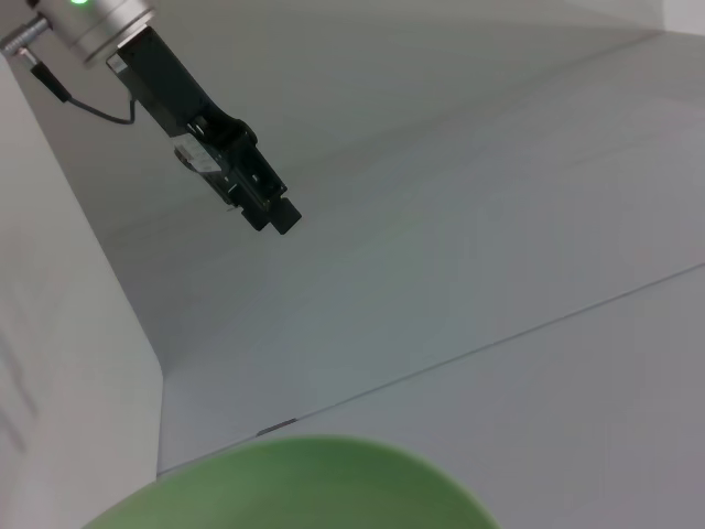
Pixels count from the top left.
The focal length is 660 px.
Question: Tell me whether pixel (456,445) is closer to the camera than pixel (426,52). True or false?
Answer: True.

Question: Which has the larger depth value, pixel (83,465) or pixel (125,234)? Tell me briefly.
Answer: Pixel (125,234) sits farther back.

Question: Find out if pixel (543,170) is farther than 0.48 meters from the camera
True or false?
Answer: True.

Question: Tell me the distance between pixel (125,234) and pixel (426,52). Roughly is fine. Tell me briefly.
Answer: It's about 0.7 meters.

